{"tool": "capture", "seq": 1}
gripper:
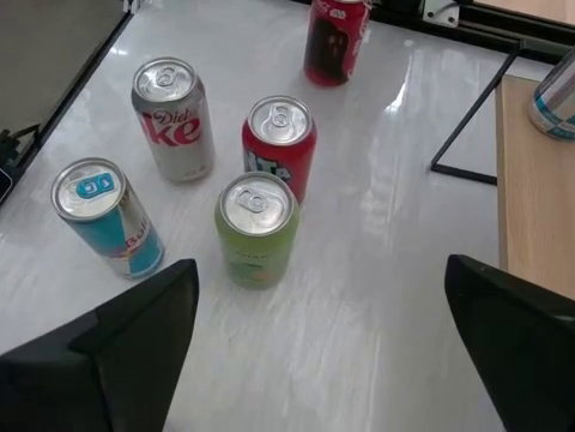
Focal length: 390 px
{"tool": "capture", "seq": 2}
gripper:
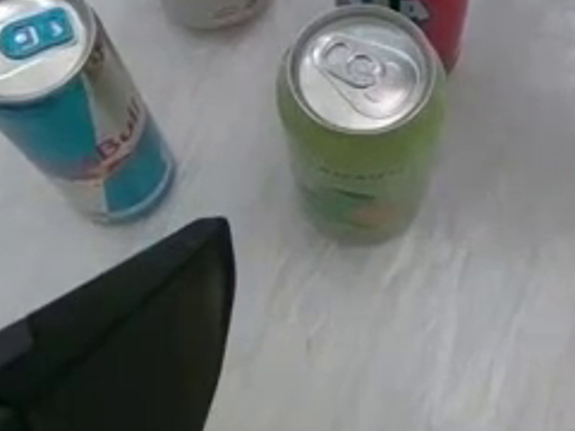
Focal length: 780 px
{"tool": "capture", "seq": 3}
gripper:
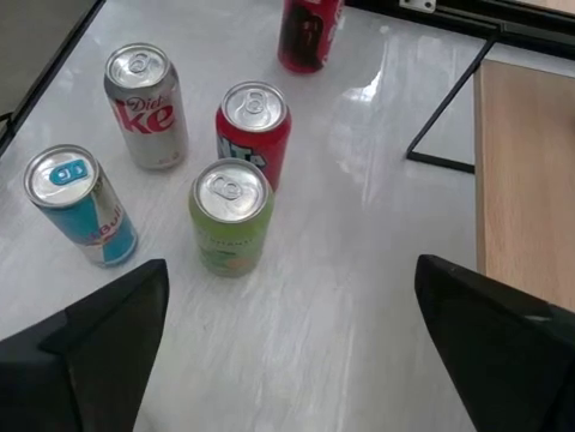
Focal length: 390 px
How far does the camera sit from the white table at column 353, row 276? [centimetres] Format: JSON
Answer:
{"result_cm": 40.4}
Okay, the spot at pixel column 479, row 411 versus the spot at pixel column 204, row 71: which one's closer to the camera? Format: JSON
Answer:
{"result": "spot at pixel column 479, row 411"}
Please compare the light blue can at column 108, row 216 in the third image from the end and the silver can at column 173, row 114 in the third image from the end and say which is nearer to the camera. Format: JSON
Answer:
{"result": "light blue can"}
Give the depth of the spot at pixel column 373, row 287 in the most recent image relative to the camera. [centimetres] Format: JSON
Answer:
{"result_cm": 40.3}
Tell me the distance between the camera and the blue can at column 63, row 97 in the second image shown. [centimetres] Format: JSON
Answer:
{"result_cm": 28.4}
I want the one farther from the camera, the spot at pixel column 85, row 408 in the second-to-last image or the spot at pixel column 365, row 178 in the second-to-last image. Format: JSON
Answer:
{"result": "spot at pixel column 365, row 178 in the second-to-last image"}
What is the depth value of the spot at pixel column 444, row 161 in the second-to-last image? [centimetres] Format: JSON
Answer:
{"result_cm": 40.1}
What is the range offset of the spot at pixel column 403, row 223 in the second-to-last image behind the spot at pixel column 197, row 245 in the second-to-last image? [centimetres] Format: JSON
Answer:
{"result_cm": 27.6}
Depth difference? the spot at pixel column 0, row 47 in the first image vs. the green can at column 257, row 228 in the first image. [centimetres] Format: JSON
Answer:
{"result_cm": 132.6}
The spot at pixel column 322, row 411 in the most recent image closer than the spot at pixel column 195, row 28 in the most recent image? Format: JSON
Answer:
{"result": true}
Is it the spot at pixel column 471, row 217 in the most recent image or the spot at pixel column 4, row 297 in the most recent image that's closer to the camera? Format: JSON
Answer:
{"result": "spot at pixel column 4, row 297 in the most recent image"}
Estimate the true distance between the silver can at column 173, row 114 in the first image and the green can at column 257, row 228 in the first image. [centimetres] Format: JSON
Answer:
{"result_cm": 13.5}
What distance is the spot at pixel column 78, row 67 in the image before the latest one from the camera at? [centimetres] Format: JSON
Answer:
{"result_cm": 28.0}
